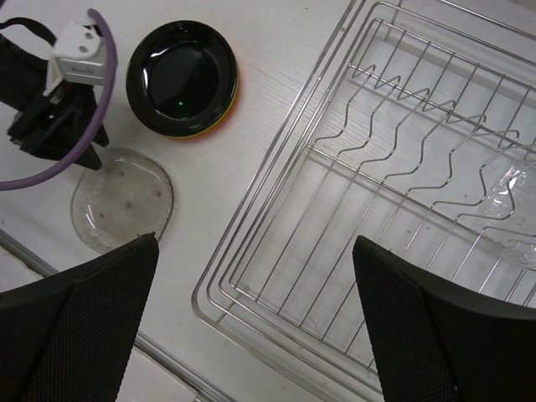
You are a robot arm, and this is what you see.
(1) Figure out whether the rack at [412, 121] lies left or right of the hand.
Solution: right
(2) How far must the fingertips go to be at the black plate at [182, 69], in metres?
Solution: 0.358 metres
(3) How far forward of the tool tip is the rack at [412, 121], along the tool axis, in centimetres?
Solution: 25.0 centimetres
